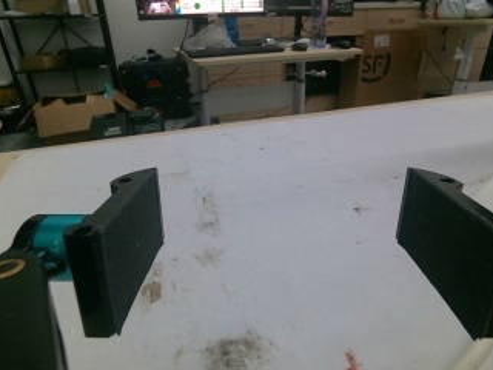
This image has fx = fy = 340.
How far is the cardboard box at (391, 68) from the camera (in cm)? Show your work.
True span ≈ 58.0 cm
Edges: (342, 68), (419, 68)
Span in pixels = 419 - 342 = 77 px
Depth = focal length * true span / span in pixels = 340 * 58.0 / 77 = 256.1 cm
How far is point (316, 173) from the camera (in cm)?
33.0
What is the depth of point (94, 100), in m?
2.173
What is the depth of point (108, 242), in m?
0.068
